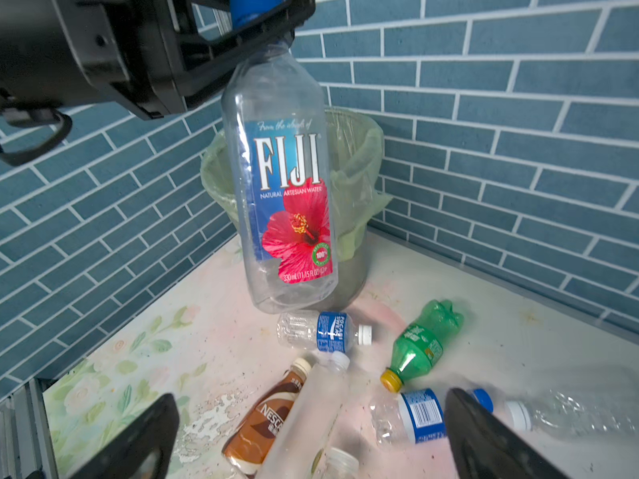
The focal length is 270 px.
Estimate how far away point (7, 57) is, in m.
0.101
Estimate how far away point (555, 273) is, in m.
0.453
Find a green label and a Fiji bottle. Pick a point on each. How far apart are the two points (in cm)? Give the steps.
Green label: at (417, 333), depth ≈ 41.1 cm
Fiji bottle: at (275, 128), depth ≈ 13.9 cm
Difference in the image plane ≈ 25.4 cm
Depth difference = 41.1 - 13.9 = 27.2 cm
Total distance = √(difference in the image plane² + depth difference²) = √(25.4² + 27.2²) = 37.2 cm
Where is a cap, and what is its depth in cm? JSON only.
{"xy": [520, 416], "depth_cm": 34.4}
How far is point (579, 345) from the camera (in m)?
0.412
